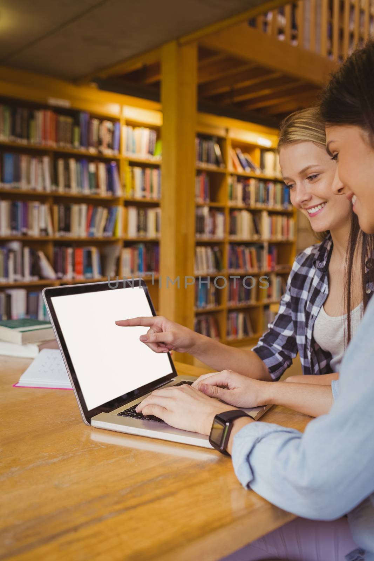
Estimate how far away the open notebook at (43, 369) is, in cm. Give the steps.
Edge pixels: (15, 384), (71, 384)
Actual size ≈ 14.6 cm
Size in the image = 71 - 15 = 56 px
Focal length ≈ 480 px
Distance = focal length · actual size / size in the image = 480 · 14.6 / 56 = 125.1 cm
